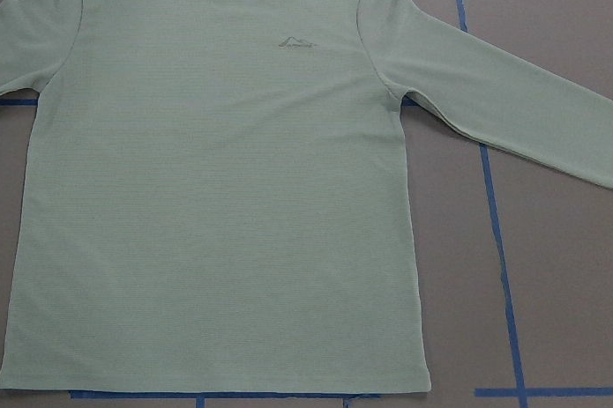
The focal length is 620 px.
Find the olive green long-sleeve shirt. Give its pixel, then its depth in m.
(216, 190), 0.852 m
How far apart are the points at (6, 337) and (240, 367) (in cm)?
29.6
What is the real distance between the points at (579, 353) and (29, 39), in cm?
87.0
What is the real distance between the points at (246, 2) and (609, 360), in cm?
70.0
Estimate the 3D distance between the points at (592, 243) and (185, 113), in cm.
58.1
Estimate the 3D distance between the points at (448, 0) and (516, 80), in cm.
16.7
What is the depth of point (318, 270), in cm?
81.4
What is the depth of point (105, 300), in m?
0.794
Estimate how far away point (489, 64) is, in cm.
92.5
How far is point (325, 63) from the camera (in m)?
0.923
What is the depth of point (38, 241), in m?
0.819
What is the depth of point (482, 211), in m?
0.847
